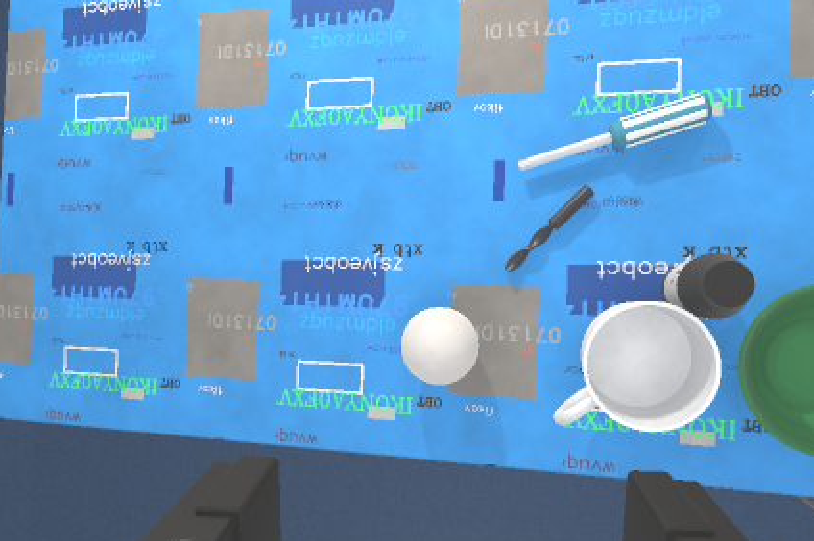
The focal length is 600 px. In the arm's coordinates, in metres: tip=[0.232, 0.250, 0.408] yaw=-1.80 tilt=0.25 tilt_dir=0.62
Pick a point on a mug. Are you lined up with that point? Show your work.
Mug: at (646, 367)
Where the gripper would land: (543, 353)
Gap right in the image ≈ 0.085 m
Gap up in the image ≈ -0.007 m
Image right, in the arm's axes = (cos(yaw), sin(yaw)) = (cos(-1.80), sin(-1.80)) = (-0.227, -0.974)
Image up, in the arm's axes = (-sin(yaw), cos(yaw)) = (0.974, -0.227)
Move = gap right * image right + gap up * image up = 0.085 * (-0.227, -0.974) + (-0.007) * (0.974, -0.227) = (-0.026, -0.081) m
New position = tip + move = (0.232, 0.250) + (-0.026, -0.081) = (0.206, 0.169) m
Distance to move = sqrt((-0.026)^2 + (-0.081)^2) = 0.085 m
Lined up (within 0.02 m)? 0.085 >= 0.02, so no
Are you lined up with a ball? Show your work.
Ball: at (440, 346)
Where the gripper would land: (543, 353)
Gap right in the image ≈ -0.079 m
Gap up in the image ≈ 0.007 m
Image right, in the arm's axes = (cos(yaw), sin(yaw)) = (cos(-1.80), sin(-1.80)) = (-0.227, -0.974)
Image up, in the arm's axes = (-sin(yaw), cos(yaw)) = (0.974, -0.227)
Move = gap right * image right + gap up * image up = -0.079 * (-0.227, -0.974) + 0.007 * (0.974, -0.227) = (0.025, 0.075) m
New position = tip + move = (0.232, 0.250) + (0.025, 0.075) = (0.257, 0.325) m
Distance to move = sqrt(0.025^2 + 0.075^2) = 0.079 m
Lined up (within 0.02 m)? 0.079 >= 0.02, so no
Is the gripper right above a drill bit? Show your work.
Drill bit: at (551, 225)
Where the gripper would land: (543, 353)
Gap right in the image ≈ 0.005 m
Gap up in the image ≈ 0.112 m
Image right, in the arm's axes = (cos(yaw), sin(yaw)) = (cos(-1.80), sin(-1.80)) = (-0.227, -0.974)
Image up, in the arm's axes = (-sin(yaw), cos(yaw)) = (0.974, -0.227)
Move = gap right * image right + gap up * image up = 0.005 * (-0.227, -0.974) + 0.112 * (0.974, -0.227) = (0.108, -0.030) m
New position = tip + move = (0.232, 0.250) + (0.108, -0.030) = (0.340, 0.220) m
Distance to move = sqrt(0.108^2 + (-0.030)^2) = 0.112 m
Lined up (within 0.02 m)? 0.112 >= 0.02, so no
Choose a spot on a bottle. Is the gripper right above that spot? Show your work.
Bottle: at (709, 286)
Where the gripper would land: (543, 353)
Gap right in the image ≈ 0.108 m
Gap up in the image ≈ 0.058 m
Image right, in the arm's axes = (cos(yaw), sin(yaw)) = (cos(-1.80), sin(-1.80)) = (-0.227, -0.974)
Image up, in the arm's axes = (-sin(yaw), cos(yaw)) = (0.974, -0.227)
Move = gap right * image right + gap up * image up = 0.108 * (-0.227, -0.974) + 0.058 * (0.974, -0.227) = (0.032, -0.118) m
New position = tip + move = (0.232, 0.250) + (0.032, -0.118) = (0.264, 0.132) m
Distance to move = sqrt(0.032^2 + (-0.118)^2) = 0.122 m
Lined up (within 0.02 m)? 0.122 >= 0.02, so no
